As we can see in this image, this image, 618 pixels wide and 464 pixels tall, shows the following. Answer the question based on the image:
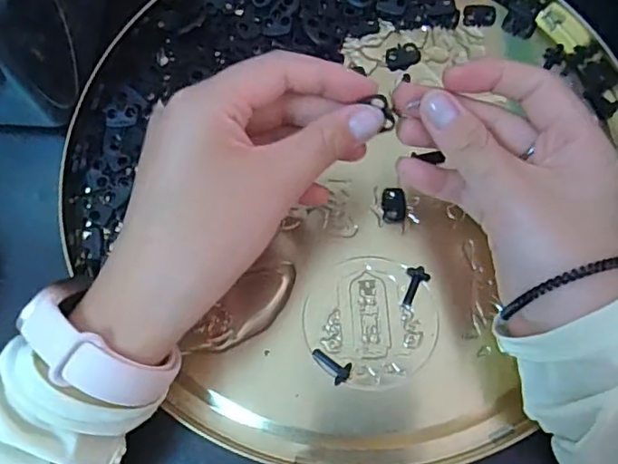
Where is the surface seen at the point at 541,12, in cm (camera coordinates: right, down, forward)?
(13.6, -12.8, 33.5)

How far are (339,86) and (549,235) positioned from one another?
0.103m

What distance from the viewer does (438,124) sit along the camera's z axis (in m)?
0.243

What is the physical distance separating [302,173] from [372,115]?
43mm

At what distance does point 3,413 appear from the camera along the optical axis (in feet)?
0.653

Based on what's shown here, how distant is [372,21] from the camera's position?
13.12 inches

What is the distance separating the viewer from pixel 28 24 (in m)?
0.255

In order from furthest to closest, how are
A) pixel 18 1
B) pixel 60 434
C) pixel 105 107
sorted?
pixel 105 107 > pixel 18 1 > pixel 60 434

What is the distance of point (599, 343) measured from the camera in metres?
0.202

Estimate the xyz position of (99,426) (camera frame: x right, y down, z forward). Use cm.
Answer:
(-7.7, 7.1, 21.0)

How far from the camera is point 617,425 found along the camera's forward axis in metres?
0.204

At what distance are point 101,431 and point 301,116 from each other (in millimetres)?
148

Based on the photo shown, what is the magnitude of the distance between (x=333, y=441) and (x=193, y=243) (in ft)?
0.457

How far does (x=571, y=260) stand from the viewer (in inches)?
8.19

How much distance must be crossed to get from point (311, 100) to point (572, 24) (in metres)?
0.182

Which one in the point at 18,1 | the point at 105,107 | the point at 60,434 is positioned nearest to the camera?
the point at 60,434

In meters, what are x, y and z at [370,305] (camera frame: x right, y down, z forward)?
(0.030, 0.036, 0.281)

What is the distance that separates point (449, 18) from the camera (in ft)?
1.091

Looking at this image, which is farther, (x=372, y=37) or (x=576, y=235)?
(x=372, y=37)

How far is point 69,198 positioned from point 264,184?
132 mm

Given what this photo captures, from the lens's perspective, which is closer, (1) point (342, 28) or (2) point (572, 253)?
(2) point (572, 253)

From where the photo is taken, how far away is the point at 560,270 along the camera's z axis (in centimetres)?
20.8

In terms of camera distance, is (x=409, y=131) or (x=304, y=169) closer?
(x=304, y=169)
